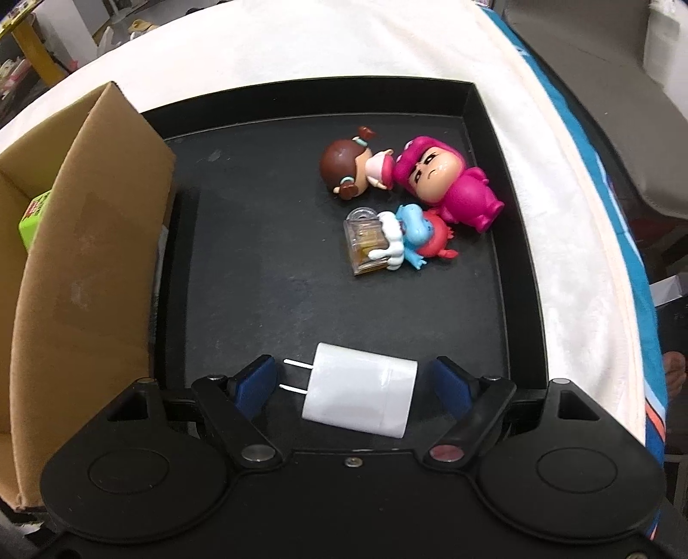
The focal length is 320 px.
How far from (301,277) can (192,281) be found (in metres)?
0.066

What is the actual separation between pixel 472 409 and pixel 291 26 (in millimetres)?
399

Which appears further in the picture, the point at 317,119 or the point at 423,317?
the point at 317,119

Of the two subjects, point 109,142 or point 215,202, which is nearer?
point 109,142

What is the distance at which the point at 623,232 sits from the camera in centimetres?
16.9

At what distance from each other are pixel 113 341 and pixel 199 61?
12.81 inches

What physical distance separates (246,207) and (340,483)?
0.171m

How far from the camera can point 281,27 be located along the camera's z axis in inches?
10.87

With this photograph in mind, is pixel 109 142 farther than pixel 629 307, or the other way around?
pixel 629 307

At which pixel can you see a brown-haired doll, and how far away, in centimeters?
(348, 168), 16.4 centimeters

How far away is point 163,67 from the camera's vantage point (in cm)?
27.0

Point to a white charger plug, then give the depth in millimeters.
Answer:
(361, 396), 133 millimeters

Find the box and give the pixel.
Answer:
(85, 267)

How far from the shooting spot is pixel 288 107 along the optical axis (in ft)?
0.660

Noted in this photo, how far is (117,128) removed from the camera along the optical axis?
0.110m

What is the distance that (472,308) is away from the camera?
0.163m

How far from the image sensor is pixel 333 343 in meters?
0.157

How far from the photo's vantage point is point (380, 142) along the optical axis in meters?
0.198

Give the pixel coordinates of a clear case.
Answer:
(382,243)

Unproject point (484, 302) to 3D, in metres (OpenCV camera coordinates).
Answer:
(0.070, 0.009, 0.163)

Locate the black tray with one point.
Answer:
(266, 280)

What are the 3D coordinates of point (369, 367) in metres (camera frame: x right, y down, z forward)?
(0.006, 0.036, 0.136)
